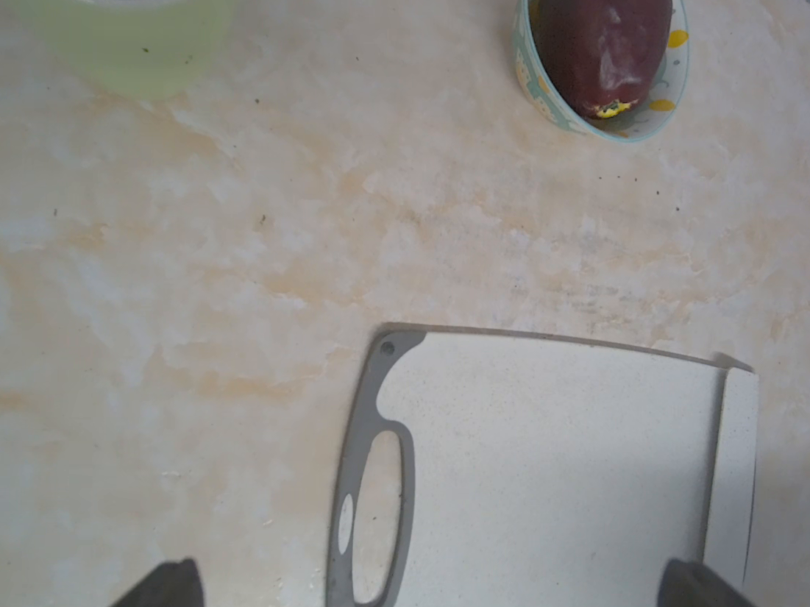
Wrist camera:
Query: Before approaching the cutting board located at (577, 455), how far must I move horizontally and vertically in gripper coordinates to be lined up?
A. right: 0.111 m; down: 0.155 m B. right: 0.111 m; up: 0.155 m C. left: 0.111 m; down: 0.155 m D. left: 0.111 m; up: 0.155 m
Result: A
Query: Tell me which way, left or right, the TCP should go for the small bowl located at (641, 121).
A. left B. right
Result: B
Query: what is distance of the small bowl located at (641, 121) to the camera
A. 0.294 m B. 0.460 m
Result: A
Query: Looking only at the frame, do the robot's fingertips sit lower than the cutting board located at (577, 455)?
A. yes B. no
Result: A
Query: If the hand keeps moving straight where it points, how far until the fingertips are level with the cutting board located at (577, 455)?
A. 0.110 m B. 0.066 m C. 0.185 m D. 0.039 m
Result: C
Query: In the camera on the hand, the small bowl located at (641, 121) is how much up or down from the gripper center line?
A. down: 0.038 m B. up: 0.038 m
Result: B
